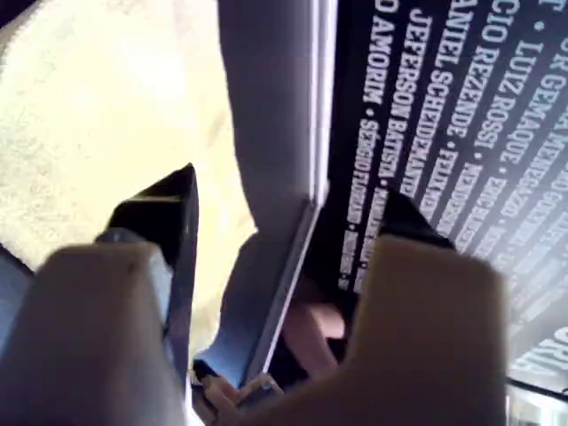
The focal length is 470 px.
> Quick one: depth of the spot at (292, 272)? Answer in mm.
798
